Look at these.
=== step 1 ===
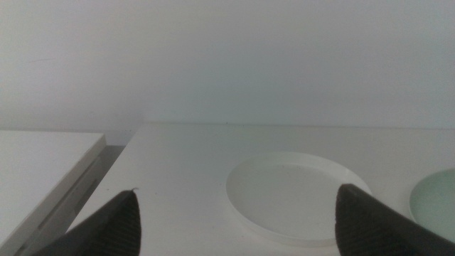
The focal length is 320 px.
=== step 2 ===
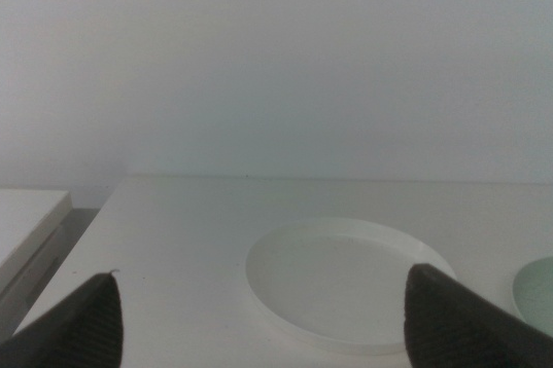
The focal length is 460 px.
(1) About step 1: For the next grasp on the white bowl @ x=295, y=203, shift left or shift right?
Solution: right
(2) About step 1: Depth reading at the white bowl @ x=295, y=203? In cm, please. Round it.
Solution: 41
